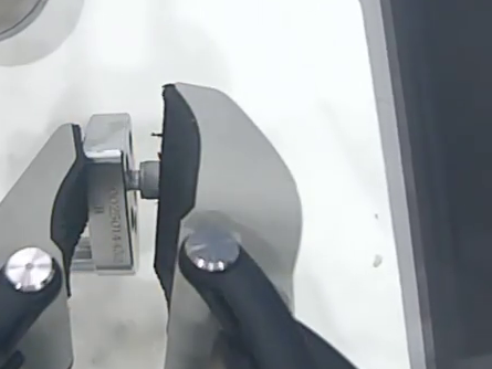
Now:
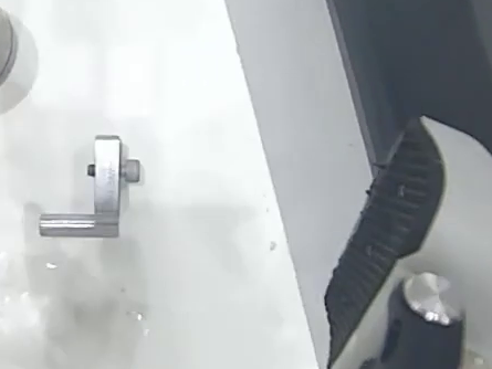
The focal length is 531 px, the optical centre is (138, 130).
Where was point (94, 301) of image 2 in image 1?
[141, 318]
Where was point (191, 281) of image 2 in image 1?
hidden
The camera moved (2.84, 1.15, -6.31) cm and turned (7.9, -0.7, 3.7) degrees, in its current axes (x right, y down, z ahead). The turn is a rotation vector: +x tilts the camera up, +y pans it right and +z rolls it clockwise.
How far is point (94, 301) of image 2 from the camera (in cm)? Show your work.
Match in image 1: (141, 318)
Lens distortion: small
With the camera's turn undone = (141, 318) rotated by (-7.9, 0.7, -3.7) degrees = (163, 404)
Shift in y = 404 - 301 = 103 px
Pixels from centre = 404 - 130 = 274 px
Depth = (focal length * move down - pixels from centre * move ahead) / shift = (531 * 1.15 - 274 * (-6.31)) / 103 = (610.65 - (-1728.94)) / 103 = 2339.59 / 103 = 22.7 cm
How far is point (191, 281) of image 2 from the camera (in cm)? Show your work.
Match in image 1: hidden, so can't triangulate
Depth: about 23.1 cm
